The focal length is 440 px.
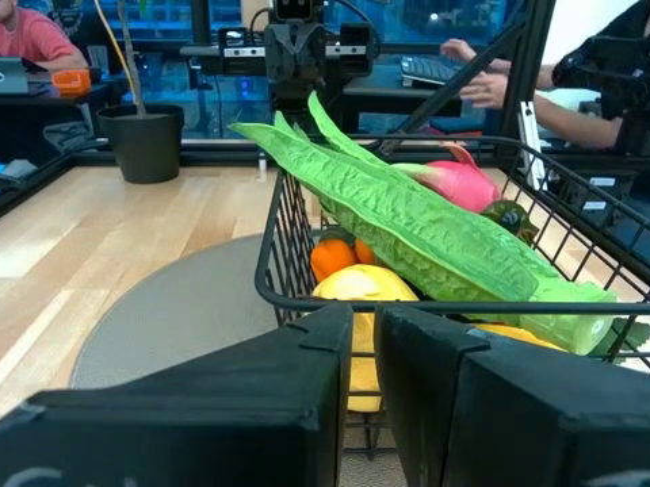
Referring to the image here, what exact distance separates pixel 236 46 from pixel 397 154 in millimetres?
375

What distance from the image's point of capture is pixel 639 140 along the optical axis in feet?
2.659

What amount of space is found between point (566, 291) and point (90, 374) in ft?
1.061

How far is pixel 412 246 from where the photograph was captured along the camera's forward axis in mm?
253

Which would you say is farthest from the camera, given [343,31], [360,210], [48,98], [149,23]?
[149,23]

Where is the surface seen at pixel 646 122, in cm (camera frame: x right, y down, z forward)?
(58.5, -22.0, 79.3)

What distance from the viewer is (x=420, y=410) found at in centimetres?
7.6

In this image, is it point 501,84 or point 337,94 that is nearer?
point 337,94

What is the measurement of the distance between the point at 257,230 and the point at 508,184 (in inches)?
16.59

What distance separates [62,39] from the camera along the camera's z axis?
219.2cm

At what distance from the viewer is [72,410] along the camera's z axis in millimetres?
38

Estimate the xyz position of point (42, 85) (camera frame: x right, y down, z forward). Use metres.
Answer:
(-1.379, -0.771, 2.122)

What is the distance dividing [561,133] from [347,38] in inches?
21.11

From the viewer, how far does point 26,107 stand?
7.027 ft

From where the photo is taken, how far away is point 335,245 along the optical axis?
383mm

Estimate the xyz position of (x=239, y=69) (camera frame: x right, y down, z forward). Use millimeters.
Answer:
(-109, -220, 553)

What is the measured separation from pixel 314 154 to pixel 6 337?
0.300 meters

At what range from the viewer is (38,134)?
7.254ft

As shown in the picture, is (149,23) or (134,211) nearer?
(134,211)

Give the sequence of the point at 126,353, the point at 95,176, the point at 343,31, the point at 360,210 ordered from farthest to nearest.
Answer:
the point at 95,176, the point at 343,31, the point at 126,353, the point at 360,210

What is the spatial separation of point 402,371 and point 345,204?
21.4 cm

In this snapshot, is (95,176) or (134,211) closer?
(134,211)

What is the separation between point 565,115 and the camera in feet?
2.778
